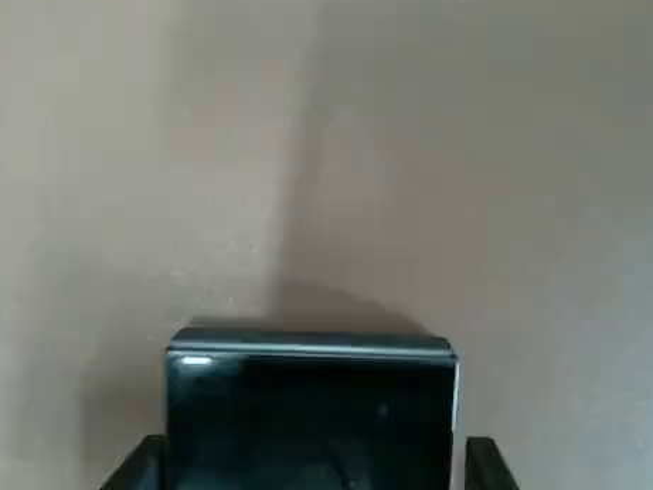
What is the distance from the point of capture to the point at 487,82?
14.3 centimetres

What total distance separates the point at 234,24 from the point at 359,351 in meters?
0.09

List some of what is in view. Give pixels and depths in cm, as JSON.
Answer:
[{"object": "small black block", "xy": [308, 470], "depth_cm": 13.3}]

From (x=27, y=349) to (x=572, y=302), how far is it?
147 millimetres

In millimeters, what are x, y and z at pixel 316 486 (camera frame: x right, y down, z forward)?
(-2, 60, 134)

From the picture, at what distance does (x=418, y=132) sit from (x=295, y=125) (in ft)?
0.10

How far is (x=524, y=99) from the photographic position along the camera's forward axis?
0.14m

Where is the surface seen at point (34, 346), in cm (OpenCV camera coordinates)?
(-7.7, 2.7, 14.8)

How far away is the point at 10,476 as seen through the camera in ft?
0.49

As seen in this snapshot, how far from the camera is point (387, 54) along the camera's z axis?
142mm

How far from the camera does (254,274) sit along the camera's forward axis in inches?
5.75

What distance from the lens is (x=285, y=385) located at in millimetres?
132

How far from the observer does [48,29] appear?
0.14 m

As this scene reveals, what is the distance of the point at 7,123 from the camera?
0.14 metres

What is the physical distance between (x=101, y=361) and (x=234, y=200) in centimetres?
5.6
